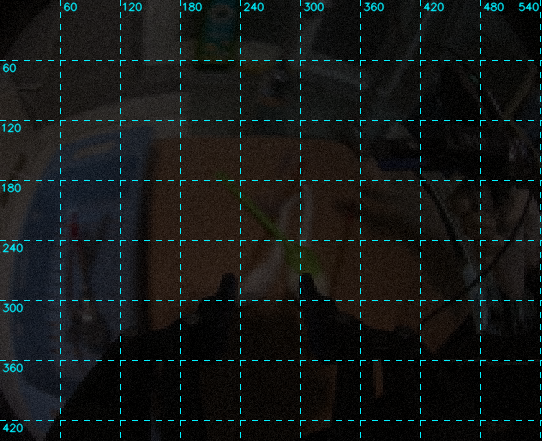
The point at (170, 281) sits 20 cm from the camera.
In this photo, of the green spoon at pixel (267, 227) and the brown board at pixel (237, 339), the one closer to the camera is the brown board.
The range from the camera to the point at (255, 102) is 32 cm.
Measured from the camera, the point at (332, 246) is 25 cm away.
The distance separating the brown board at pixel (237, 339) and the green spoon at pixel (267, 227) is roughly 12 cm.
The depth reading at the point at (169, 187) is 25 cm.
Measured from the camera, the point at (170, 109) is 36 cm away.
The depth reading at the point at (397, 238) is 28 cm.
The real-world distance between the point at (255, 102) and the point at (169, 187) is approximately 21 cm.
